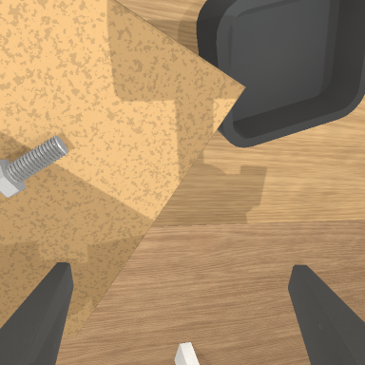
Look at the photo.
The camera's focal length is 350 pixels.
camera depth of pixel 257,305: 1584 millimeters.
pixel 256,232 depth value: 1314 millimeters.
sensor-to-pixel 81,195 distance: 143 millimeters.
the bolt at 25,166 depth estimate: 119 millimeters.
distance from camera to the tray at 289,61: 246 millimeters.
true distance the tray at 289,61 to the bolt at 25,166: 197 millimeters.
